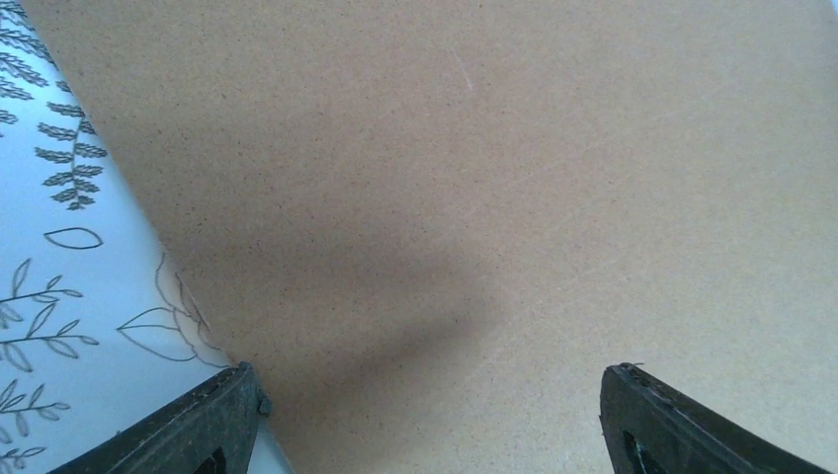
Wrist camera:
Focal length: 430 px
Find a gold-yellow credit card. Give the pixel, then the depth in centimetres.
Not found

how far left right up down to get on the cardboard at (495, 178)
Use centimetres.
2.1 to the right, 3.0 up

